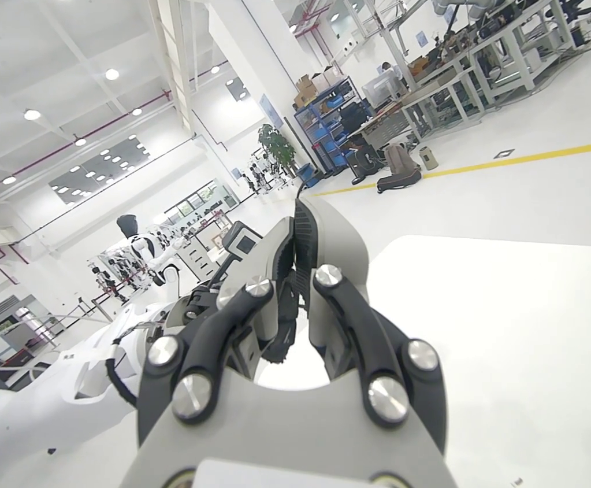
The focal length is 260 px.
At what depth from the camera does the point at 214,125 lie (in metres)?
5.97

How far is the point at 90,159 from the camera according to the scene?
18.882 ft

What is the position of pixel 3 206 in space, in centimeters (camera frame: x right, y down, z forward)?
(-634.5, -85.3, 545.6)

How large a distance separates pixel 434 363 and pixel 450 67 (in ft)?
14.24

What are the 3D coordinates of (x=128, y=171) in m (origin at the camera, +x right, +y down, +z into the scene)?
(-4.044, -1.782, 5.986)

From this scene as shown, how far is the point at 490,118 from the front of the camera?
284.5 cm

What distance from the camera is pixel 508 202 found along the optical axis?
1647 millimetres

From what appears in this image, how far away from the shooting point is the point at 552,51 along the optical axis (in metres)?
2.90

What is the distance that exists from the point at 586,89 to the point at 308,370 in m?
3.33

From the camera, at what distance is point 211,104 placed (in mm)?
5859

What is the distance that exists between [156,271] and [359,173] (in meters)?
3.13

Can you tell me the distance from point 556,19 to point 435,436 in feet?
16.33

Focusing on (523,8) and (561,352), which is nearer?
(561,352)

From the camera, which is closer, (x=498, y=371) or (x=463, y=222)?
(x=498, y=371)

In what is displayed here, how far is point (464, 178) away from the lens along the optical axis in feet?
7.12

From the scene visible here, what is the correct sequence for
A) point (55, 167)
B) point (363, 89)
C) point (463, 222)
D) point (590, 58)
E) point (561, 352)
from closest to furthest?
point (561, 352) → point (463, 222) → point (590, 58) → point (363, 89) → point (55, 167)

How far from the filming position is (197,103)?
5827mm

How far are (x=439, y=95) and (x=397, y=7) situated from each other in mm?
1482

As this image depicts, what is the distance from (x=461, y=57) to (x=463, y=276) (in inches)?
144.60

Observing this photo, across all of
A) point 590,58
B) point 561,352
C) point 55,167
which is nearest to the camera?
point 561,352

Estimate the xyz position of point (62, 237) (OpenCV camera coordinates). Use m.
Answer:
(-5.238, -0.174, 5.743)

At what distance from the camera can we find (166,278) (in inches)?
114.37

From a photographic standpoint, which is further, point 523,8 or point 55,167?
point 55,167
